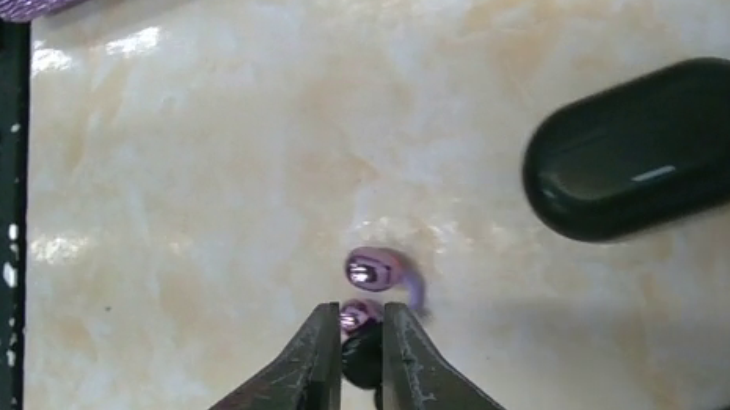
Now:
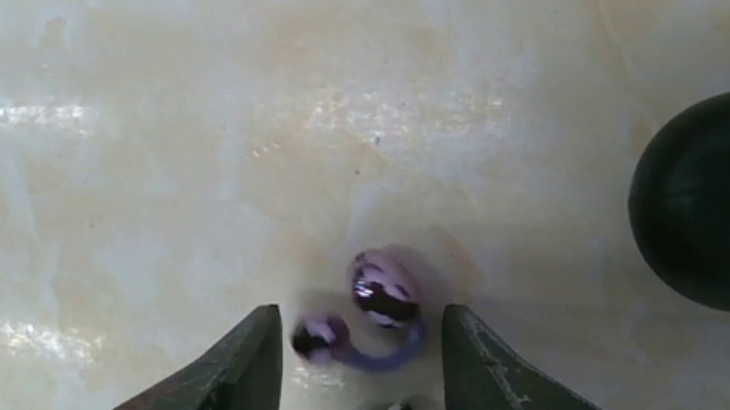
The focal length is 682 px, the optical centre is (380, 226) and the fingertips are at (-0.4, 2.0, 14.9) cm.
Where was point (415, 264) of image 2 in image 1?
[394, 241]
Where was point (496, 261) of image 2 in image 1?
[448, 232]
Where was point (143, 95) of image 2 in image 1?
[222, 141]
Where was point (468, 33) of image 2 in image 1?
[425, 85]
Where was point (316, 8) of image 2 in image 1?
[331, 77]
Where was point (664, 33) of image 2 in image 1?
[545, 75]
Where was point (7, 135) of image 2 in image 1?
[133, 176]
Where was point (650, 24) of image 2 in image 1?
[535, 69]
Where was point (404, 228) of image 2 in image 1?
[388, 216]
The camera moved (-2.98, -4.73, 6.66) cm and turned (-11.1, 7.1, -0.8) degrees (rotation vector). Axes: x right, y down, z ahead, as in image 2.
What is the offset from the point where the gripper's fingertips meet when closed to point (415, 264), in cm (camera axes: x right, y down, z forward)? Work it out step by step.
In image 1: (394, 241)
Lens distortion: small
With the camera's turn undone = (394, 241) rotated by (11.1, -7.1, 0.8) degrees = (309, 107)
Shift in y = 107 - 264 = -157 px
Pixels from centre = 107 - 226 = -119 px
Depth = (focal length · move down - pixels from centre · move ahead) / shift = (682 · (-4.73) - (-119) · 6.66) / (-157) = (-3225.86 - (-792.54)) / (-157) = -2433.32 / (-157) = 15.5 cm
Right of the camera = (x - centre x) · depth / focal length = (415 - 380) · 15.5 / 682 = 0.8 cm
Down from the camera = (y - centre y) · depth / focal length = (264 - 226) · 15.5 / 682 = 0.9 cm
Offset = (right, down, depth) - fingertips = (0.8, 0.9, 15.5) - (-0.4, 2.0, 14.9) = (1.2, -1.1, 0.6) cm
Between the fingers? maybe
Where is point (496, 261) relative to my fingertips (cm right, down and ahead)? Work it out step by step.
In image 1: (448, 232)
Lens distortion: small
With the camera's turn undone = (448, 232) rotated by (11.1, -7.1, 0.8) degrees = (364, 99)
Shift in y = 99 - 261 = -162 px
Pixels from centre = 99 - 226 = -127 px
Depth = (focal length · move down - pixels from centre · move ahead) / shift = (682 · (-4.73) - (-127) · 6.66) / (-162) = (-3225.86 - (-845.82)) / (-162) = -2380.04 / (-162) = 14.7 cm
Right of the camera = (x - centre x) · depth / focal length = (496 - 380) · 14.7 / 682 = 2.5 cm
Down from the camera = (y - centre y) · depth / focal length = (261 - 226) · 14.7 / 682 = 0.8 cm
Offset = (right, down, depth) - fingertips = (2.5, 0.8, 14.7) - (-0.4, 2.0, 14.9) = (2.9, -1.2, -0.2) cm
Between the fingers? maybe
